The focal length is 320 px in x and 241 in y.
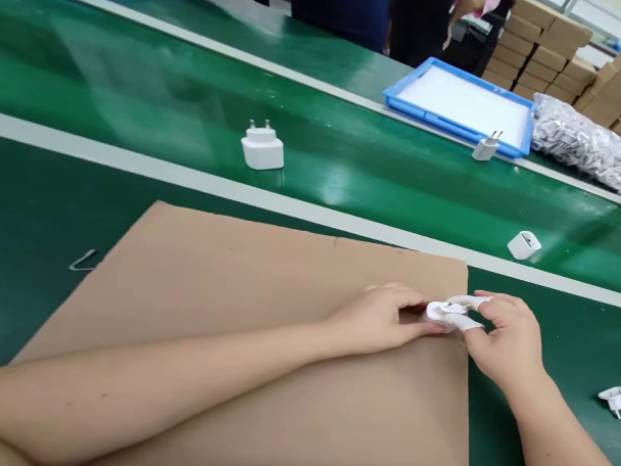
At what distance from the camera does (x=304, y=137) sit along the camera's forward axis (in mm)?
670

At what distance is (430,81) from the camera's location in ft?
2.988

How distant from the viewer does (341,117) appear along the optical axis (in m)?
0.705

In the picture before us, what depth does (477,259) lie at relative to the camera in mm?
435

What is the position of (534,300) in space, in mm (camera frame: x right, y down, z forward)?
(313, 122, 385)

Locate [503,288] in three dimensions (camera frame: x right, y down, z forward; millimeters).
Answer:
(263, 96, 399)

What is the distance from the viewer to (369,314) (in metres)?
0.299

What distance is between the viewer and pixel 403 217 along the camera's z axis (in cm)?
54.4

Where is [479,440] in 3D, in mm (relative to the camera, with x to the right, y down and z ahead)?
(155, 283, 253)

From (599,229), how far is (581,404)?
504 mm

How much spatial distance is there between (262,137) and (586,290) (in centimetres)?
56.7

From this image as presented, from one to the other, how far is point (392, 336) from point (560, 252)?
0.428 m

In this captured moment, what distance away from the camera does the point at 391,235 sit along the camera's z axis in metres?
0.461

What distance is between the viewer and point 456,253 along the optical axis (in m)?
0.446

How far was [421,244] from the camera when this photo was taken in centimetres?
45.4
